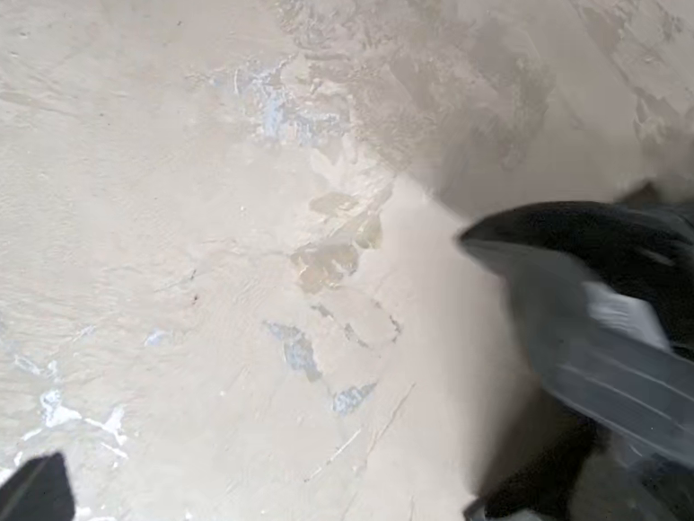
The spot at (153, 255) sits 0.281 metres from the camera.
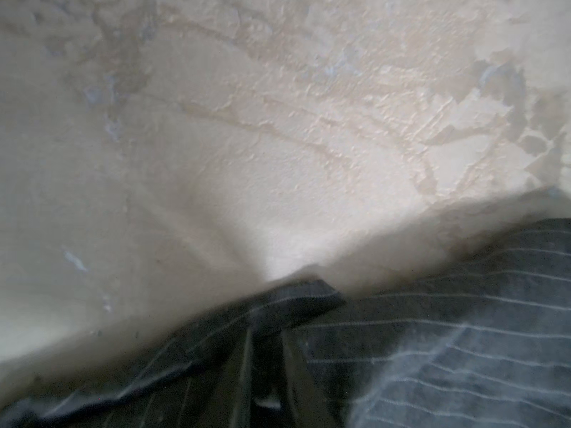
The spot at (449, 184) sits 0.126 metres from the camera.
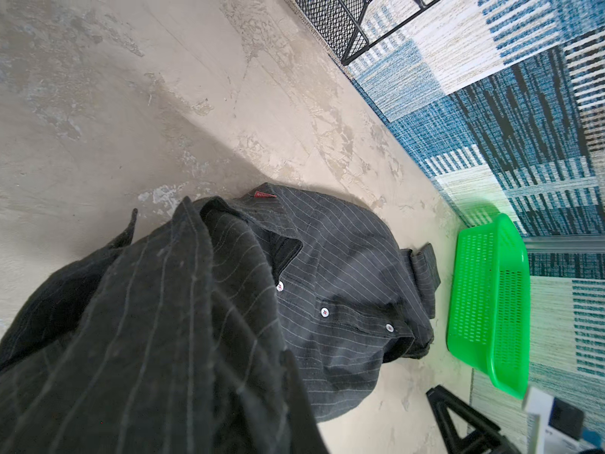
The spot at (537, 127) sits 0.507 metres from the camera.
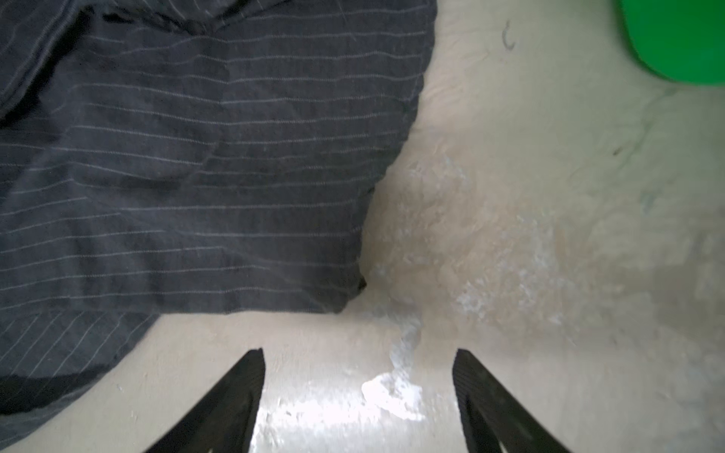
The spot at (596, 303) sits 0.124 metres from the camera.
